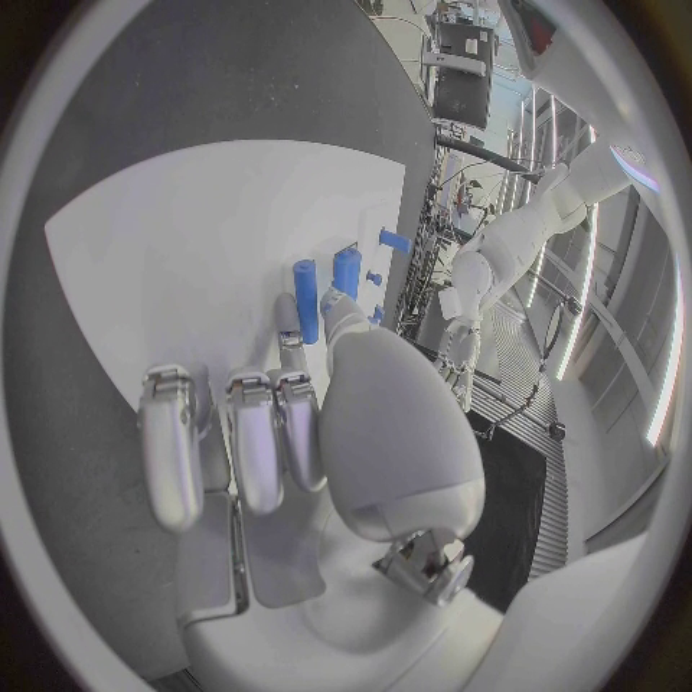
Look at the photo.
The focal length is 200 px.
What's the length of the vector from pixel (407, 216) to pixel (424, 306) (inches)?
23.4 inches
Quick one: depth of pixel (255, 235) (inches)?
3.9 inches
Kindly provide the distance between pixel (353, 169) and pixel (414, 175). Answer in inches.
11.4 inches
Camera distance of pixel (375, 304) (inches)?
13.6 inches
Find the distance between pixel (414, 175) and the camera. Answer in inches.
13.6 inches
